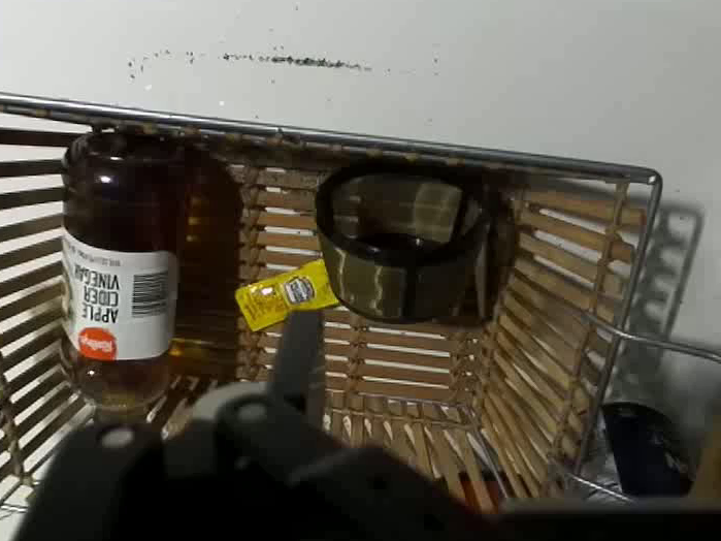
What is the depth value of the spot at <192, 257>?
0.474 m.
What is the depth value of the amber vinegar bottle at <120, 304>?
0.422 m.
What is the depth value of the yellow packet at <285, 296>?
0.469 m.
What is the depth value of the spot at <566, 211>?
0.428 m.
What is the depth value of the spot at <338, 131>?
0.412 m.
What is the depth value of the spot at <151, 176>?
0.398 m.
